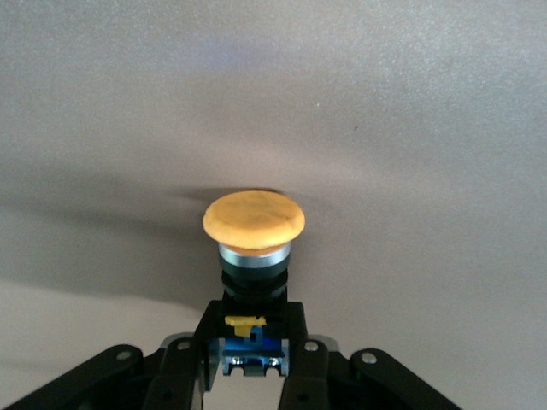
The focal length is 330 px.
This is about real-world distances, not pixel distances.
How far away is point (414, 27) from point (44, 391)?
160 mm

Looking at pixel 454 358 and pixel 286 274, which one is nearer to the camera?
pixel 286 274

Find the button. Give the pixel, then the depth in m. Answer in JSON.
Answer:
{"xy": [253, 248], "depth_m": 0.118}

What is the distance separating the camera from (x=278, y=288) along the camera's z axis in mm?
132

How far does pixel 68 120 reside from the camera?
12.3cm

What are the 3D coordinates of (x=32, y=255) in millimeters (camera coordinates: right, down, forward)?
(-112, 22, 150)

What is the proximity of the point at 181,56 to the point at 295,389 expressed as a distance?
0.111 metres

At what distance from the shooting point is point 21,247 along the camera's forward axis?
14.8 cm

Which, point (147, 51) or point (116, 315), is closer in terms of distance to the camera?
point (147, 51)

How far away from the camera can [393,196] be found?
0.466 feet

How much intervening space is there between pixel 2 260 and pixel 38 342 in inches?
2.10

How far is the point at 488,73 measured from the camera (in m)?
0.119

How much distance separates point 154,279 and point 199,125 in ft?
0.261

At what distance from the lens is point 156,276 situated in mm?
158

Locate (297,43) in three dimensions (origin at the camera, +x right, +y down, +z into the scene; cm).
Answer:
(0.7, -5.7, 11.3)

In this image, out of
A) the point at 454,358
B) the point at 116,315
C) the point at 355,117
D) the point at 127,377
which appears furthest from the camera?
the point at 454,358

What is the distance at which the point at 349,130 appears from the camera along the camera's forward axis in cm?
12.8

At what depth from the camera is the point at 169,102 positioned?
12.1 cm
